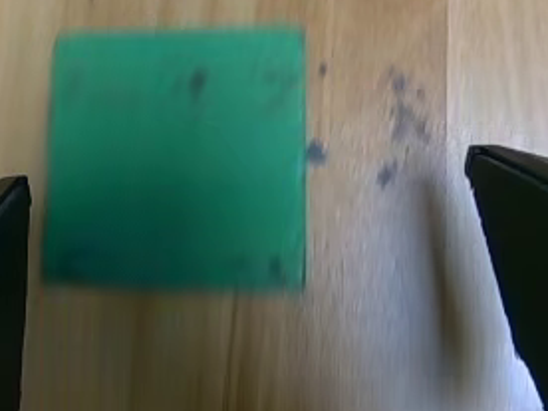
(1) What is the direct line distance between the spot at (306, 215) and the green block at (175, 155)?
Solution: I get 0.027 meters.
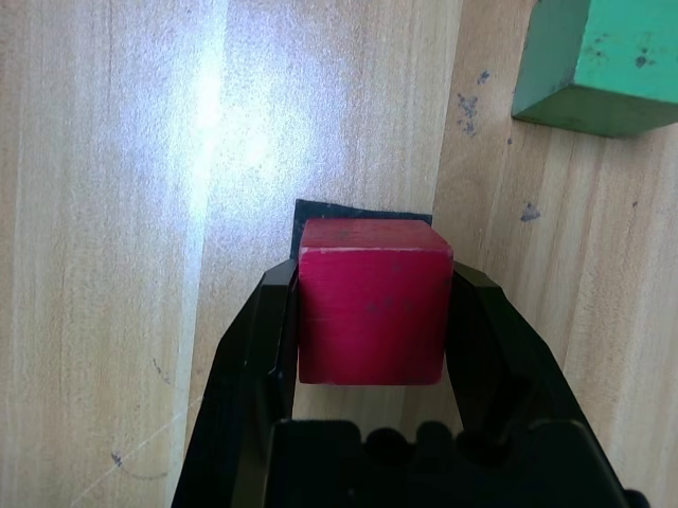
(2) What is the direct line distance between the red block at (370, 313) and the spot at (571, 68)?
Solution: I get 0.076 meters.
